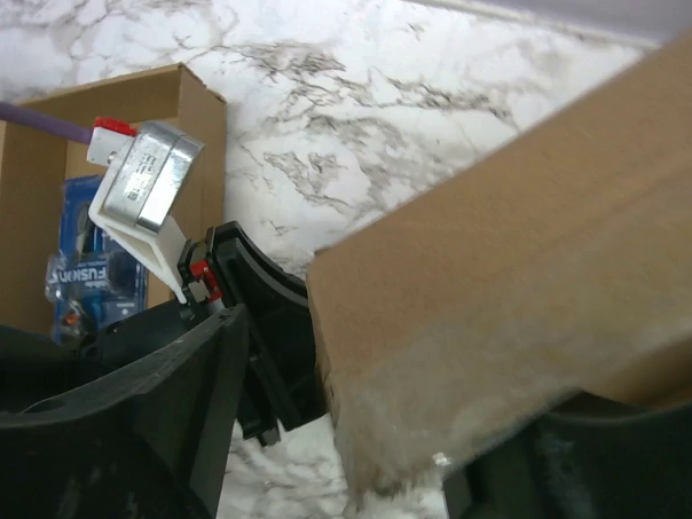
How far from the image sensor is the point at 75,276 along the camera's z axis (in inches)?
15.15

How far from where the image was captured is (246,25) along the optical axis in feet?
1.371

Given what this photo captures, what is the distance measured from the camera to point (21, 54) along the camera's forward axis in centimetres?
49.0

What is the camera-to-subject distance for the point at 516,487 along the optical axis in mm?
67

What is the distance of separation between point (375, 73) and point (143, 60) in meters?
0.239

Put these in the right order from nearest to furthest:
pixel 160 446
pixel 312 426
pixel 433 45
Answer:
pixel 160 446 → pixel 312 426 → pixel 433 45

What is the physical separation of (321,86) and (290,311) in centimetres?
24.1

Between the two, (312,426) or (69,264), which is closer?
(312,426)

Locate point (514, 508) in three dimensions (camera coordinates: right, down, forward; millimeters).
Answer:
(27, 40, 71)

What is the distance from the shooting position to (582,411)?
2.55 inches

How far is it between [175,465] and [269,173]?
1.041 feet

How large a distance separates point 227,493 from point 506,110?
371mm

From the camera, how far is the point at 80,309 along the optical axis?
1.290ft

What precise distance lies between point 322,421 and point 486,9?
0.352 meters

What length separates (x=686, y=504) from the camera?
0.037 meters

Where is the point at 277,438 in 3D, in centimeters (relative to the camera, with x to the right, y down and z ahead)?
(-3.3, 8.7, 21.9)

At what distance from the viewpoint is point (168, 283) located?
0.662 feet

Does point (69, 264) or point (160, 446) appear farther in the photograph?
point (69, 264)

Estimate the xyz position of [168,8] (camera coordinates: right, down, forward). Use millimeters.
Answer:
(-177, -250, 446)

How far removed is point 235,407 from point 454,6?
0.365 metres

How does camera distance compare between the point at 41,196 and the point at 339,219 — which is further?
the point at 41,196

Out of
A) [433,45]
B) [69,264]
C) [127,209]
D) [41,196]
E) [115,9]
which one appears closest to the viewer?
[127,209]

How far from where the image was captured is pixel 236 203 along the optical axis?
0.391 m
